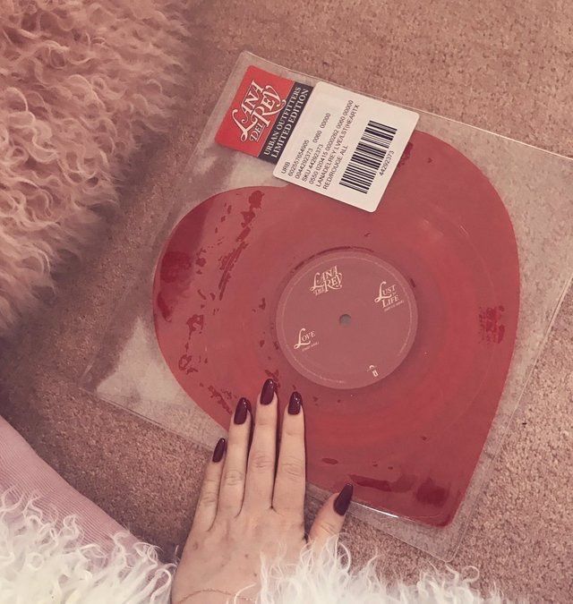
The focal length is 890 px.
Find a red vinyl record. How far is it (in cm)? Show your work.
Location: (354, 322)
Opposite edges: (169, 242), (502, 387)
Span in pixels = √((502 - 169)² + (387 - 242)²) = 363 px
True span ≈ 25.3 cm
Depth = focal length × true span / span in pixels = 890 × 25.3 / 363 = 62.0 cm
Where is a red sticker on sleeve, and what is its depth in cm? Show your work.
Location: (262, 114)
Opposite edges: (237, 150), (287, 80)
Span in pixels = √((287 - 237)² + (150 - 80)²) = 86 px
True span ≈ 6.4 cm
Depth = focal length × true span / span in pixels = 890 × 6.4 / 86 = 66.2 cm
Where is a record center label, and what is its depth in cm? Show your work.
Location: (346, 319)
Opposite edges: (283, 350), (410, 287)
Span in pixels = √((410 - 283)² + (350 - 287)²) = 142 px
True span ≈ 9.9 cm
Depth = focal length × true span / span in pixels = 890 × 9.9 / 142 = 62.0 cm
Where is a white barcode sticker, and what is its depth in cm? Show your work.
Location: (346, 146)
Opposite edges: (273, 173), (416, 121)
Span in pixels = √((416 - 273)² + (173 - 121)²) = 152 px
True span ≈ 11.0 cm
Depth = focal length × true span / span in pixels = 890 × 11.0 / 152 = 64.4 cm
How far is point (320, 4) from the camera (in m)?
0.675
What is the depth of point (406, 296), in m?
0.615
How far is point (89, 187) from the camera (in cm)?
63.0
